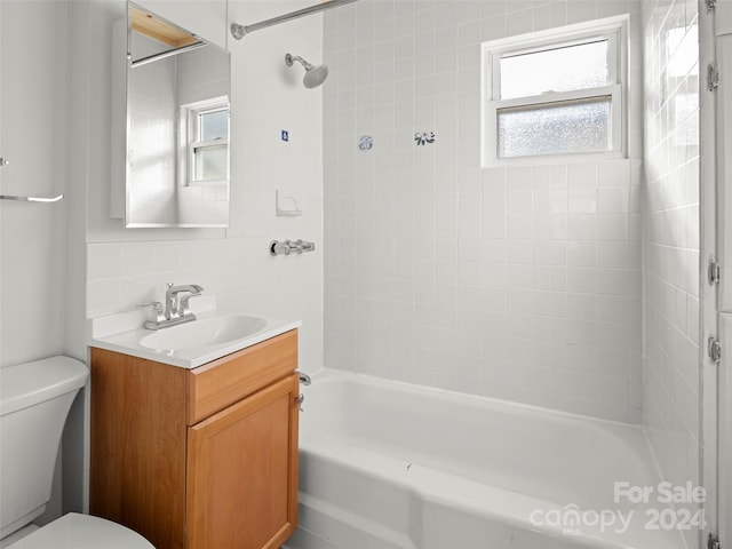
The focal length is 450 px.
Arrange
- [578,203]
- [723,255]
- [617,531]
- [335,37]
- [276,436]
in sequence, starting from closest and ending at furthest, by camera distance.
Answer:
[723,255], [617,531], [276,436], [578,203], [335,37]

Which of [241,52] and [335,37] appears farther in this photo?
[335,37]

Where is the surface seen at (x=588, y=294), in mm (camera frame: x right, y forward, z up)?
(1028, 2062, -93)

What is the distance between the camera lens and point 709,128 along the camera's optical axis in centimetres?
109

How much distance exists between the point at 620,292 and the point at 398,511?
1344mm

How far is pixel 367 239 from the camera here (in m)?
2.56

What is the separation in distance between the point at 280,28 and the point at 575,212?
5.72 ft

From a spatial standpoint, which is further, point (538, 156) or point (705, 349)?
point (538, 156)

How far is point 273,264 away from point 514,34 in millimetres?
1635

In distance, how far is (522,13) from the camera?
2133 mm

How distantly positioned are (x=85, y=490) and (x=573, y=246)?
2.15 metres

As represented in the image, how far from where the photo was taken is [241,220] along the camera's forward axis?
210cm

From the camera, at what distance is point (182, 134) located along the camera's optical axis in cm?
171

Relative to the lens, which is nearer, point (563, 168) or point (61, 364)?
point (61, 364)

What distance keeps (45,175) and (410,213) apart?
1618mm

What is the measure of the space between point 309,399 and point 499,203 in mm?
1423

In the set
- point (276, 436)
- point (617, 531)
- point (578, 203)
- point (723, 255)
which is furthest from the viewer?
point (578, 203)

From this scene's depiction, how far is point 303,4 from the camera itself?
2.50 meters

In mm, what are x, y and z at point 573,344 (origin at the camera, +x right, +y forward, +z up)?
(981, 2109, -333)

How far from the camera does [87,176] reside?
147cm

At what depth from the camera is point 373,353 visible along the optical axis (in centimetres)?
259

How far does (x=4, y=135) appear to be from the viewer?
1.33 meters

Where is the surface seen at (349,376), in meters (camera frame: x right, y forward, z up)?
(-0.10, 2.60, -0.60)
